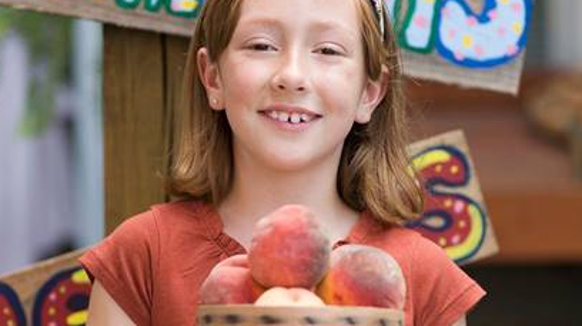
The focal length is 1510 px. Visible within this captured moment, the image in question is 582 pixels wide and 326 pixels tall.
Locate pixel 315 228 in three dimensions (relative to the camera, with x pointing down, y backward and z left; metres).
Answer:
(0.09, -2.05, -0.03)

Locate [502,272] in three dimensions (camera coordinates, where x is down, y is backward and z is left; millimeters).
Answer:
(444, -6111, -856)

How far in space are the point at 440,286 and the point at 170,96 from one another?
74 centimetres

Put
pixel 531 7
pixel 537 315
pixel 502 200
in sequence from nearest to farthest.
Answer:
pixel 531 7
pixel 502 200
pixel 537 315

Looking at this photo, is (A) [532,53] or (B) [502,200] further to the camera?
(A) [532,53]

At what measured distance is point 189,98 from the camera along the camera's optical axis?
2507 millimetres

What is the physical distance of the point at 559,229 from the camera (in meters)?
5.00

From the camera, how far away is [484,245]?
2800 mm

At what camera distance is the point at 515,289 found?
6.07m

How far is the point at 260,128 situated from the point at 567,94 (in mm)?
3469

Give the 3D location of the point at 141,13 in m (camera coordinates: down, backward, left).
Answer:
(-0.27, -2.75, 0.27)

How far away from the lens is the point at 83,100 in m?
5.06

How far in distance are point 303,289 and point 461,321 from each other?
0.44 m

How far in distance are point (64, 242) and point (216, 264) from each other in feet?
11.5

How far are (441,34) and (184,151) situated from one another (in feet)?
1.90

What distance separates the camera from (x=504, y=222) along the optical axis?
16.4 feet

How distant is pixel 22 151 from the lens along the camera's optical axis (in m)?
5.39

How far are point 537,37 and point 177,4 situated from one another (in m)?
3.75

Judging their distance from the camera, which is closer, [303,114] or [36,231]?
[303,114]

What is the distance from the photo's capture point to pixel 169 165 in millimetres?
2751

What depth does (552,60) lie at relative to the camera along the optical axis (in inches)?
245

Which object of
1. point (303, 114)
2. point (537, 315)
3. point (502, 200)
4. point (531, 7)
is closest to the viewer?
point (303, 114)

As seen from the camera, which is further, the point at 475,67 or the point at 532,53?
the point at 532,53
